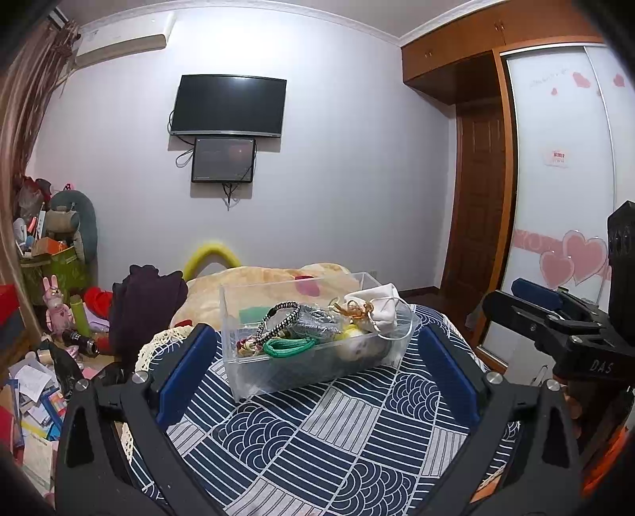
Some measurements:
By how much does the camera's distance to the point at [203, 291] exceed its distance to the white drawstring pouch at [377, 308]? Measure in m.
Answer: 0.48 m
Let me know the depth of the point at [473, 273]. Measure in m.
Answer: 1.94 m
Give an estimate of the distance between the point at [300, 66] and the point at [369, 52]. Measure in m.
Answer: 0.70 m
